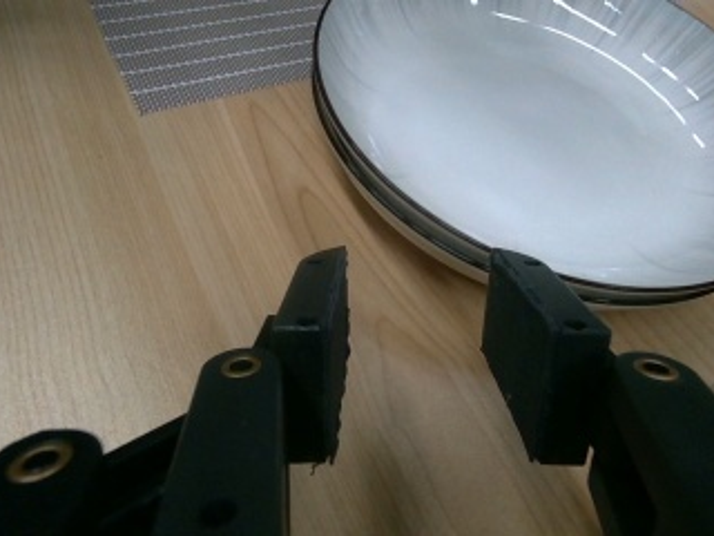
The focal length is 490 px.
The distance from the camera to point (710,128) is 19 centimeters.
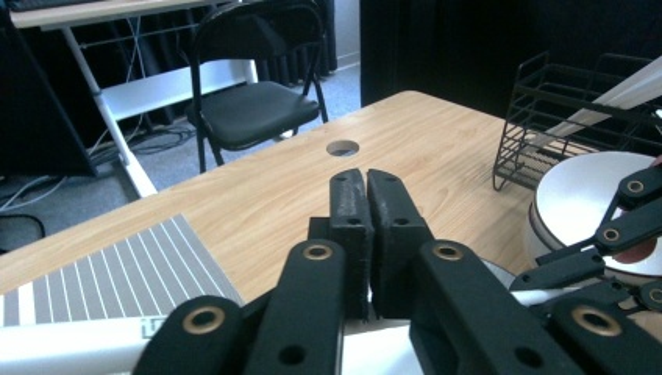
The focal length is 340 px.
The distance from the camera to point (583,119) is 31 centimeters.
